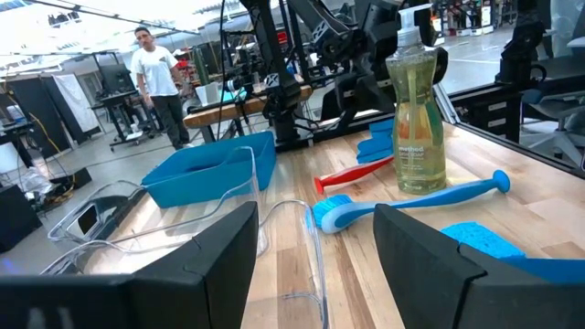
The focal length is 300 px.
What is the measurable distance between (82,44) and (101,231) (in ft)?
17.454

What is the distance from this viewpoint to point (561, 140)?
2041 mm

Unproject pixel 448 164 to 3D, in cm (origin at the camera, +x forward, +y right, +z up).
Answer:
(51.1, 26.6, 0.6)

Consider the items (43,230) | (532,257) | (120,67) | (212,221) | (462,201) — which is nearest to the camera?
(532,257)

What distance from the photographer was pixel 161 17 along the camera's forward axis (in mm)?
4564

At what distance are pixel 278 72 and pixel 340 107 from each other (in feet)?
0.770

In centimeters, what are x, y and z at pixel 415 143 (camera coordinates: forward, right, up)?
(41.1, 16.8, 3.3)

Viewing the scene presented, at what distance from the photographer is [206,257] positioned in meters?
0.065

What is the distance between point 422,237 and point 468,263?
0.015m

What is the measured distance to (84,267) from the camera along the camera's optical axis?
1.619 feet

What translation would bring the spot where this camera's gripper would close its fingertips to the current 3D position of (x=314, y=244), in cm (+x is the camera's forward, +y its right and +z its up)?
(28.7, 1.7, -8.4)

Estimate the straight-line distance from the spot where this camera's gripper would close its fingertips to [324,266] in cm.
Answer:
26.4

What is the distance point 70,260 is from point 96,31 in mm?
5370

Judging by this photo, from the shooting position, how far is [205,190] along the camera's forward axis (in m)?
0.600

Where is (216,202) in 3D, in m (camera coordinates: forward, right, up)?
(0.598, -0.159, -0.071)

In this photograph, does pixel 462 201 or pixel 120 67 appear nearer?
pixel 462 201

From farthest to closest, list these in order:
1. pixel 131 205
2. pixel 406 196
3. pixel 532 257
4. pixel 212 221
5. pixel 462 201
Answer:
1. pixel 131 205
2. pixel 212 221
3. pixel 406 196
4. pixel 462 201
5. pixel 532 257

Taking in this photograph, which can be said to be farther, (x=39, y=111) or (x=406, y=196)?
(x=39, y=111)

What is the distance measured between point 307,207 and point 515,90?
679 millimetres

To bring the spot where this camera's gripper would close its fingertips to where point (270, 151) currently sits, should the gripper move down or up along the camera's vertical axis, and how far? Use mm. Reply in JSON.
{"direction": "up", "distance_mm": 56}

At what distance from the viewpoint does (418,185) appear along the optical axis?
43.6cm

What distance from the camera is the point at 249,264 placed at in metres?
0.091

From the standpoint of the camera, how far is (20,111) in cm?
403.1

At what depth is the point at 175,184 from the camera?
595 millimetres

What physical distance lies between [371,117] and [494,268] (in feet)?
2.580

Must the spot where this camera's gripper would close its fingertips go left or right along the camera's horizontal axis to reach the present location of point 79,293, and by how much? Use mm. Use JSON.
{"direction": "left", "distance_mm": 36}
